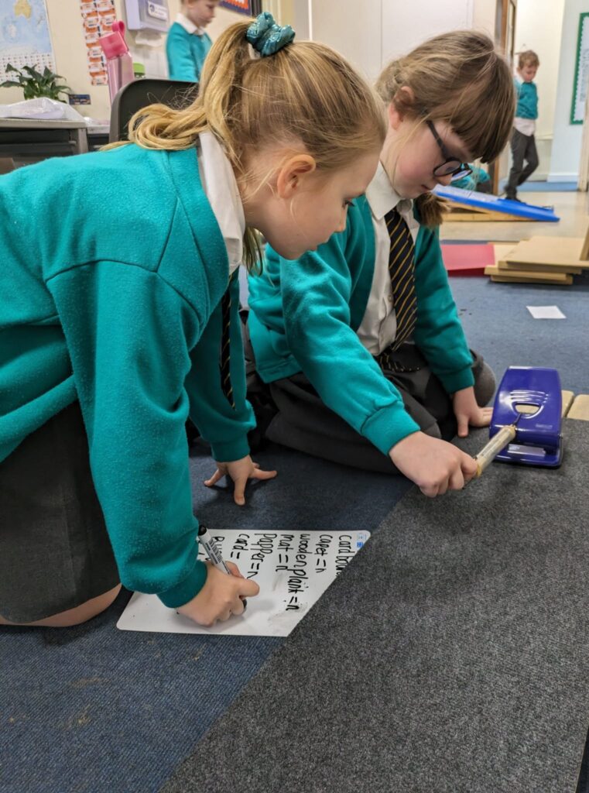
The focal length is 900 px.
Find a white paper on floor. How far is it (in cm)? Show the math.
Position in the image: (273, 574)
Opposite edges: (121, 629), (368, 536)
Span in pixels = sqrt((368 - 121)**2 + (629 - 536)**2) = 264 px
True span ~ 34.9 cm
Depth = focal length * true span / span in pixels = 900 * 34.9 / 264 = 119.0 cm
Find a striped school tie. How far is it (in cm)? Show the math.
Position in the image: (400, 285)
Opposite edges: (397, 210), (400, 370)
Span in pixels = sqrt((400 - 397)**2 + (370 - 210)**2) = 160 px
True span ~ 25.3 cm
Depth = focal length * true span / span in pixels = 900 * 25.3 / 160 = 142.3 cm
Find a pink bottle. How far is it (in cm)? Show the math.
Position in the image: (118, 60)
Opposite edges: (111, 103), (115, 22)
Span in pixels = sqrt((115 - 111)**2 + (103 - 22)**2) = 81 px
True span ~ 22.9 cm
Depth = focal length * true span / span in pixels = 900 * 22.9 / 81 = 254.4 cm
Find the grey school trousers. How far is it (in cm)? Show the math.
Position in the image: (333, 434)
Opposite edges: (260, 422), (491, 396)
Span in pixels = sqrt((491 - 260)**2 + (422 - 396)**2) = 232 px
True span ~ 38.1 cm
Depth = focal length * true span / span in pixels = 900 * 38.1 / 232 = 147.8 cm
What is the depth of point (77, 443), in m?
1.071
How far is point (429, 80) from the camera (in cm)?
126.1
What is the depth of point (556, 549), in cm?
115.6
